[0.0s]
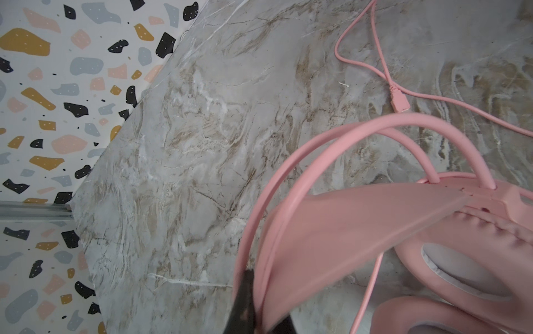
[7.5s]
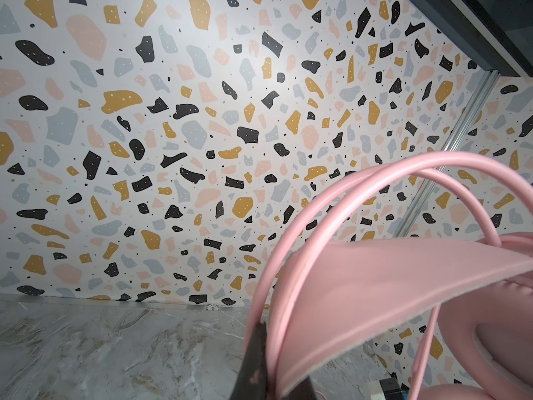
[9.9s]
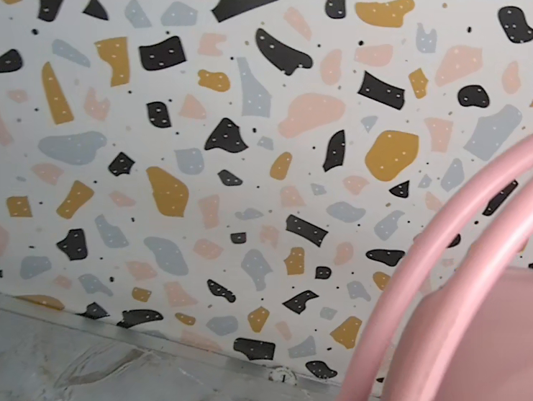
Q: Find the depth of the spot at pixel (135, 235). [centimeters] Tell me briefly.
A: Roughly 62.1 centimeters.
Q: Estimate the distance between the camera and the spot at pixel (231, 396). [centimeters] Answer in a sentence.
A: The spot at pixel (231, 396) sits about 62.6 centimeters away.
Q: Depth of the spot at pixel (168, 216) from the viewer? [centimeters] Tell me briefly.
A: 60.5 centimeters or so.
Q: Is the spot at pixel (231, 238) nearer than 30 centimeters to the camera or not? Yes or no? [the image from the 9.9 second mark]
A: No.
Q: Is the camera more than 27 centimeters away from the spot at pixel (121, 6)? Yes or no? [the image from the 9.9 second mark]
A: Yes.
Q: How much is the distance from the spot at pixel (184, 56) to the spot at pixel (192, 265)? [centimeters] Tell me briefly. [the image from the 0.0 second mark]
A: Roughly 42.5 centimeters in a straight line.
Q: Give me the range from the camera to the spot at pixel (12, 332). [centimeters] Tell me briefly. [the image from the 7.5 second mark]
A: Depth: 48.0 centimeters.
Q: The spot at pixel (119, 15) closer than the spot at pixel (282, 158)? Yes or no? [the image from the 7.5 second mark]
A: Yes.
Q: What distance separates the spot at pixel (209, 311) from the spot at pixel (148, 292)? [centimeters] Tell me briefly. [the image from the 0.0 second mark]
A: Approximately 14.1 centimeters.
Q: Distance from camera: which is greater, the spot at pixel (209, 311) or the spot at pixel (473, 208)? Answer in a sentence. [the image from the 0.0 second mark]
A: That would be the spot at pixel (209, 311).
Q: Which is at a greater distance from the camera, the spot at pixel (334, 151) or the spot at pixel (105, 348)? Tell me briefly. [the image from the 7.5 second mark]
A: The spot at pixel (334, 151), by depth.
